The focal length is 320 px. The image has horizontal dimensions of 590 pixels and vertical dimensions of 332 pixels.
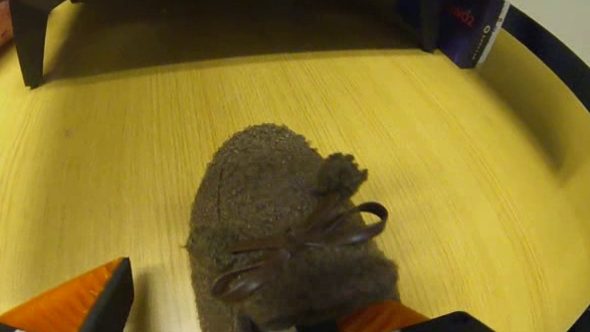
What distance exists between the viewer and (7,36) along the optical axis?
24.3 centimetres

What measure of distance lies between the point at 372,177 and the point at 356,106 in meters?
0.081

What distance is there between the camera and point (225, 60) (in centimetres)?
29.3

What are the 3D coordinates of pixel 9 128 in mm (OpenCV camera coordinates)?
(-252, -32, 198)

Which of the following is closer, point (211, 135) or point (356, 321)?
point (356, 321)

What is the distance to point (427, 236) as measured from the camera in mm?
212

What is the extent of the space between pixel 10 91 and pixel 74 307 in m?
0.294

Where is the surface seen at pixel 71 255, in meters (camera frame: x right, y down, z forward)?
(-0.134, 0.070, 0.156)

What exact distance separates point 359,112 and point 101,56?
0.894ft

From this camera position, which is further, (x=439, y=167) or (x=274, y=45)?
(x=274, y=45)

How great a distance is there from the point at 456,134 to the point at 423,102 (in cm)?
5.0

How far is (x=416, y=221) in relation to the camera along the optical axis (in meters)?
0.217

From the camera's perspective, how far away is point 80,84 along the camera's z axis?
24.4 centimetres

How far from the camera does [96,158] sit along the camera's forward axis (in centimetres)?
20.2

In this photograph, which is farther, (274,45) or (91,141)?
(274,45)

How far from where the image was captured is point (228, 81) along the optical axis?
274 millimetres

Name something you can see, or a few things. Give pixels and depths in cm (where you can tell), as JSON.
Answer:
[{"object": "brown fuzzy shoe", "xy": [269, 203]}, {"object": "dark box", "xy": [469, 27], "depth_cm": 31.2}, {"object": "wooden floor", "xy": [19, 171], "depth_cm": 17.9}]

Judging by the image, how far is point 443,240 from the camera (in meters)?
0.211
